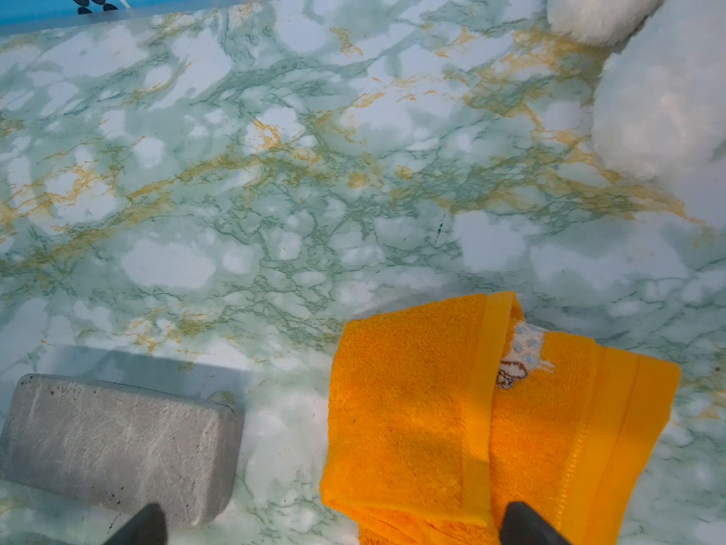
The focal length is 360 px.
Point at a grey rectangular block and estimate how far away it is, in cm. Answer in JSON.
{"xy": [116, 446], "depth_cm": 22.4}
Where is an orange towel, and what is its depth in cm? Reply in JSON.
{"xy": [570, 424], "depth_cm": 18.0}
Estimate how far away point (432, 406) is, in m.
0.20
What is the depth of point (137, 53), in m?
0.36
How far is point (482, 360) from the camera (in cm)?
19.8
